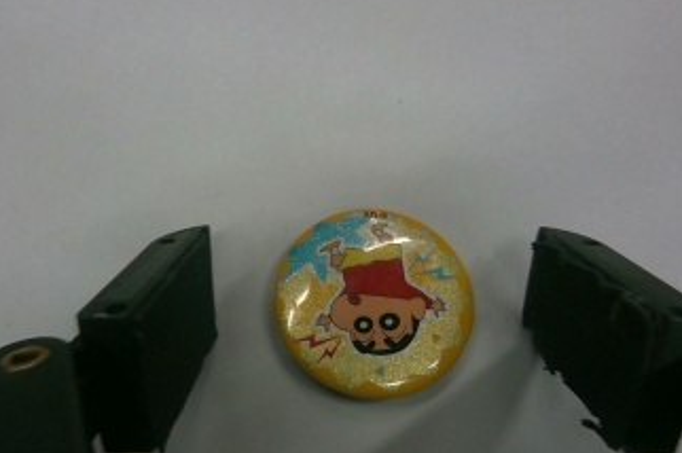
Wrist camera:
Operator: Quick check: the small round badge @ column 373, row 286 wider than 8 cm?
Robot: no
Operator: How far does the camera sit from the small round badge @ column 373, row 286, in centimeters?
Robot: roughly 10.6 cm
